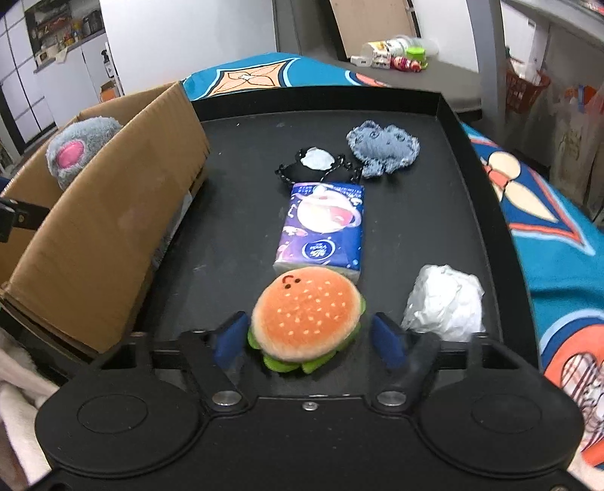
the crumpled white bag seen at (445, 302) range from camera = 132 millimetres
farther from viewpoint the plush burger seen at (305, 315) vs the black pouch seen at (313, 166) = The black pouch
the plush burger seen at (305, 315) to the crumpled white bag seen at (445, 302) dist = 73 millimetres
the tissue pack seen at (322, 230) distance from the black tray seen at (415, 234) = 71 millimetres
